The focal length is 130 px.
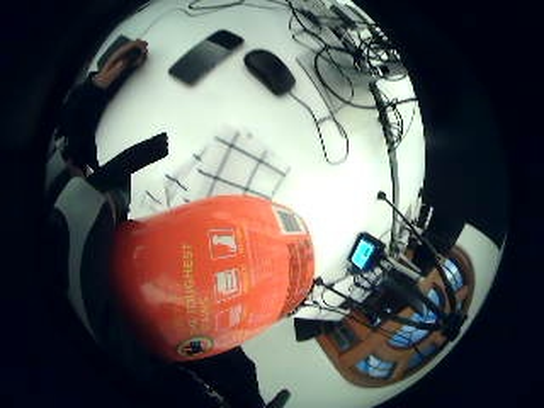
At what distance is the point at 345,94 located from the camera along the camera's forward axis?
0.25 metres

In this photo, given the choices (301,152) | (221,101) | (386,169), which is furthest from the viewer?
(386,169)

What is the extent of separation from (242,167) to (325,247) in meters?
0.32

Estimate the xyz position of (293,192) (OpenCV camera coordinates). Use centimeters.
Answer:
(3.7, -0.8, 27.5)

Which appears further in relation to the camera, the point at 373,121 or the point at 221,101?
the point at 373,121

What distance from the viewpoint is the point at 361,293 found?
0.60 meters

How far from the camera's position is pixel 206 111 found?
184 mm

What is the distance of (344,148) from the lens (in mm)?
296

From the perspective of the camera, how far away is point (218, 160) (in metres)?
0.21

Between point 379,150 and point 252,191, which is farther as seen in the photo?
point 379,150

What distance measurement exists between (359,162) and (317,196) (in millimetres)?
180

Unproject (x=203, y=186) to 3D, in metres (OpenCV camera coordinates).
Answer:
(-0.128, -0.018, 0.206)

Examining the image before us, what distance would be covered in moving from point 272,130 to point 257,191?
0.12 m

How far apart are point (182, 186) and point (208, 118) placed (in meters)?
0.13

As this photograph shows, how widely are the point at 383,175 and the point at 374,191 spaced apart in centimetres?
7.8

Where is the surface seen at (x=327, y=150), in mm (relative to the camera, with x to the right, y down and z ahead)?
(120, -108, 279)

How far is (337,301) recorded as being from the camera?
49.8cm

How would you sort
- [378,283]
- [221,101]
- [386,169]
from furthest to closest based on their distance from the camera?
[378,283] > [386,169] > [221,101]

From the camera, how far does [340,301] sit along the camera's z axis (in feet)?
1.67

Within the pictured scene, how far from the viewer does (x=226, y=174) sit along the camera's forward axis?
21.8 centimetres

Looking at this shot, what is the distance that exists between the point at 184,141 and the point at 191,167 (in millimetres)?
49

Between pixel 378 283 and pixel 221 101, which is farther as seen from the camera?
pixel 378 283

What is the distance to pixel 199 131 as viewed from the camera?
190 millimetres
